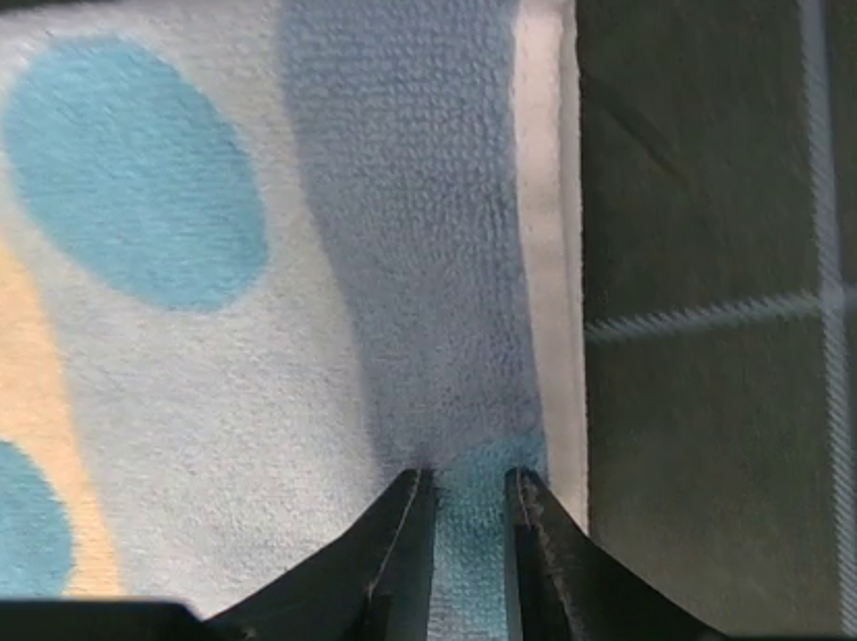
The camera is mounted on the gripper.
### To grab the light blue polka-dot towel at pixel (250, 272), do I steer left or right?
left

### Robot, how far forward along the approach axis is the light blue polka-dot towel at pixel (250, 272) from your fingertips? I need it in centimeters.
2.4

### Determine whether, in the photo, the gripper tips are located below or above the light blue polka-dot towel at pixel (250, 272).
below

